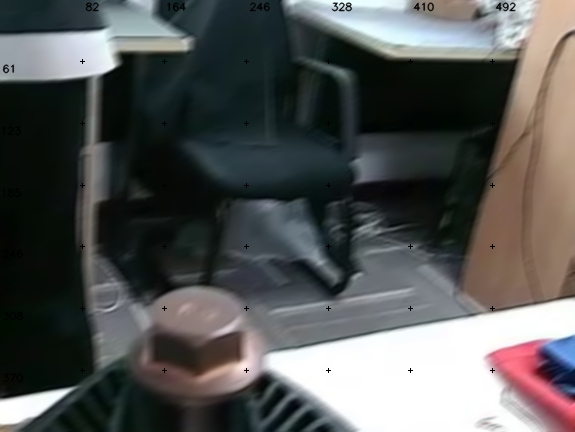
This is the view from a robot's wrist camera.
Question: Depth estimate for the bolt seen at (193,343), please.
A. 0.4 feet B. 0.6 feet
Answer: A

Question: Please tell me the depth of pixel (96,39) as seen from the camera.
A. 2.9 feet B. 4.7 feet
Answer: A

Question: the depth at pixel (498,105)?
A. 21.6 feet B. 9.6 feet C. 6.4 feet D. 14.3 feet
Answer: B

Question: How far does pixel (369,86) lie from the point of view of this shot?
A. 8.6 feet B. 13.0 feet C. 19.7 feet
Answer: A

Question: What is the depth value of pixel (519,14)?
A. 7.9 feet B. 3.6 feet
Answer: A

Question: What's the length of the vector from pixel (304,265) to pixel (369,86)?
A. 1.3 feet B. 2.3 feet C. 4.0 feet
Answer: B

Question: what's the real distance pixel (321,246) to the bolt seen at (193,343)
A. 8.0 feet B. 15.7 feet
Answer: A

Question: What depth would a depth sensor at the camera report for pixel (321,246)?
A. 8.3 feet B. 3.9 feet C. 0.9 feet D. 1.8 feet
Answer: A

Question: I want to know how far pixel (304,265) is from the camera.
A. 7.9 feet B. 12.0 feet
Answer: A

